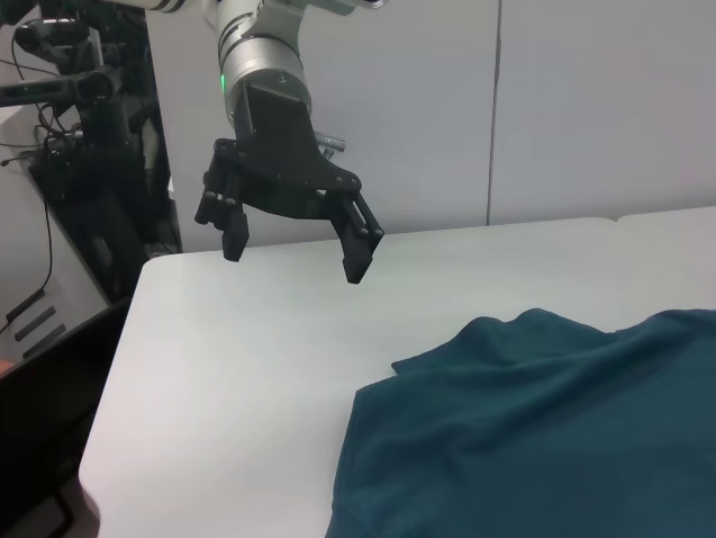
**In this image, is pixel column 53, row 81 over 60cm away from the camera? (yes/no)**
yes

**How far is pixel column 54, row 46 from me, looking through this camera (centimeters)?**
Pixel column 54, row 46 sits about 157.0cm away.

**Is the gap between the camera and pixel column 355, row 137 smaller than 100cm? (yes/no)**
yes

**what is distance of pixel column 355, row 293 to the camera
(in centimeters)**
Around 70.1cm.

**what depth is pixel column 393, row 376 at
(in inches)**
21.6in or so.

